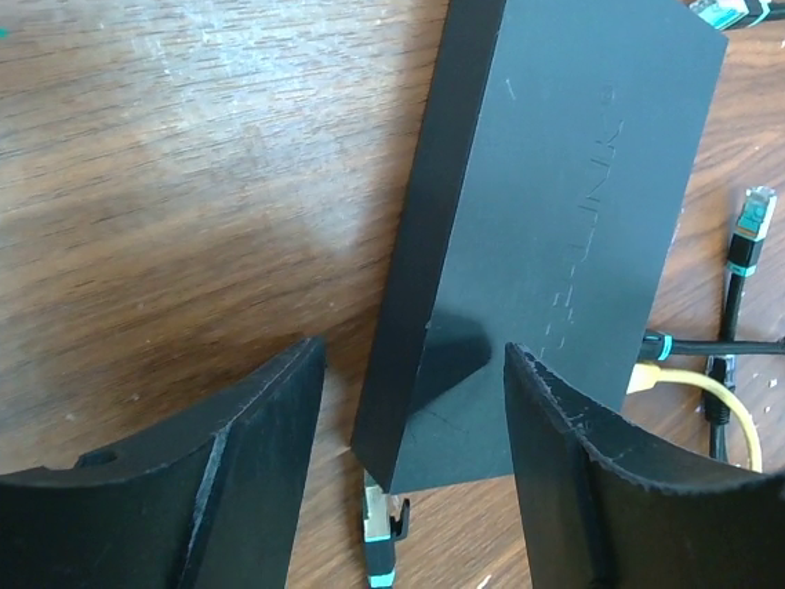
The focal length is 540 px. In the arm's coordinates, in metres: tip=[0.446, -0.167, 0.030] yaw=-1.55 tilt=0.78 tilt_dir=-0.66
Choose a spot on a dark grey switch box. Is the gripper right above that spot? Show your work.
Dark grey switch box: pixel (577, 72)
Spot straight below the gripper: (410, 350)
Error right in the image ≈ 0.049 m
Error up in the image ≈ 0.075 m
Image right, in the arm's axes = (cos(yaw), sin(yaw)) = (cos(-1.55), sin(-1.55)) = (0.021, -1.000)
Image up, in the arm's axes = (-sin(yaw), cos(yaw)) = (1.000, 0.021)
Move = error right × image right + error up × image up = 0.049 × (0.021, -1.000) + 0.075 × (1.000, 0.021) = (0.076, -0.047) m
New position = tip + move = (0.446, -0.167) + (0.076, -0.047) = (0.522, -0.214) m
Length of the move = √(0.076² + (-0.047)²) = 0.089 m
Lined up (within 0.02 m)? 0.089 ≥ 0.02, so no
